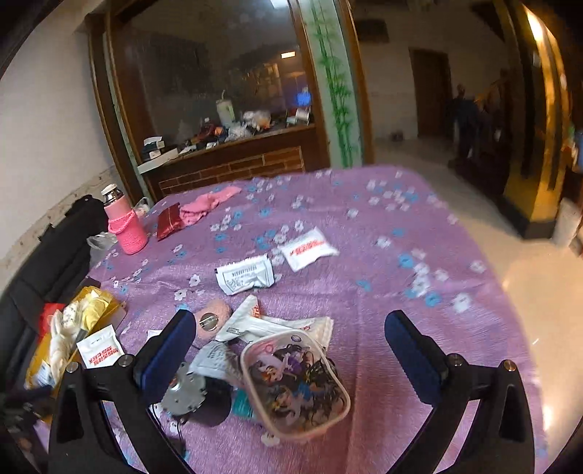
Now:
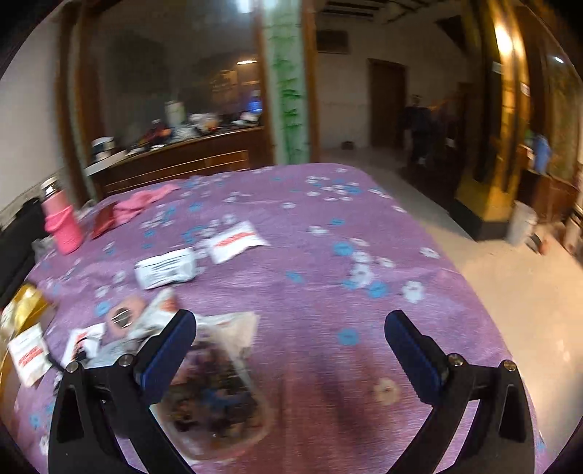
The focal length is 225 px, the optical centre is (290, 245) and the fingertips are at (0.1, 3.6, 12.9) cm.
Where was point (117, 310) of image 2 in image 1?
[204, 314]
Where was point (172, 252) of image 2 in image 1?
[249, 258]
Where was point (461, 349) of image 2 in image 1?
[494, 356]
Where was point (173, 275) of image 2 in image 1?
[253, 281]
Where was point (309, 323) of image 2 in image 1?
[377, 328]
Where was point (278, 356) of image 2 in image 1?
[350, 355]
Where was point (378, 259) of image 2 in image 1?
[435, 272]
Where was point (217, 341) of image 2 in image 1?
[307, 344]
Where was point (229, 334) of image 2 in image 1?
[314, 337]
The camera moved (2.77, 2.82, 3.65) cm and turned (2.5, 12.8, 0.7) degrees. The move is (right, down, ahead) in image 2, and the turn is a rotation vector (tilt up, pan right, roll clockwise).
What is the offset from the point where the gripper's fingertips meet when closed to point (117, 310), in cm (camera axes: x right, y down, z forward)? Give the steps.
In image 1: (204, 314)
Lens distortion: too large to triangulate
Depth by eye ≈ 18.5 cm
Right of the camera ≈ -19.0 cm
Down from the camera ≈ 7.2 cm
From the fingertips = (right, down, depth) - fingertips = (-19.0, 7.2, 18.5) - (0.1, 3.6, 12.9) = (-19.1, 3.6, 5.6) cm
Between the fingers? no
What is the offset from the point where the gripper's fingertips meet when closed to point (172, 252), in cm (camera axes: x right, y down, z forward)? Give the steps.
In image 1: (249, 258)
Lens distortion: too large to triangulate
Depth by eye ≈ 28.7 cm
Right of the camera ≈ -16.8 cm
Down from the camera ≈ 1.0 cm
From the fingertips = (right, down, depth) - fingertips = (-16.8, 1.0, 28.7) - (0.1, 3.6, 12.9) = (-16.9, -2.6, 15.8) cm
Between the fingers? no
